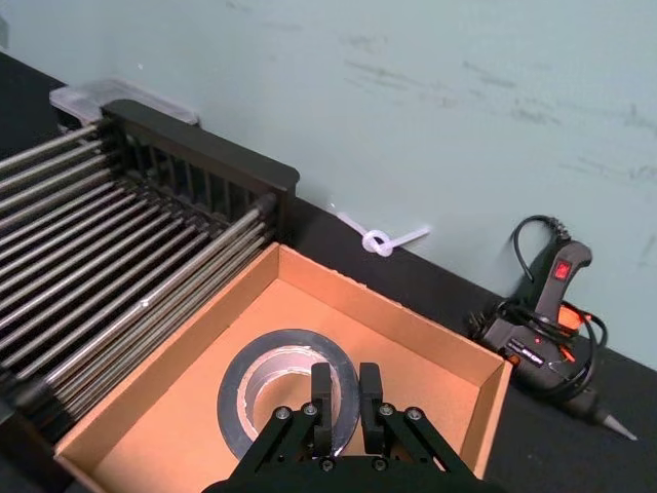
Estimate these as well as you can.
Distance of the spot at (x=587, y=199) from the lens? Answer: 28.9 cm
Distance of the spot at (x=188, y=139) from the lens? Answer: 35.6 cm
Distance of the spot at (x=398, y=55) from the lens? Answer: 31.0 cm
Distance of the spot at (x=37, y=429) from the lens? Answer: 19.6 cm
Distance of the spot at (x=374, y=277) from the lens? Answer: 38.1 cm
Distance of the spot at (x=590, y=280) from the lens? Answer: 32.0 cm
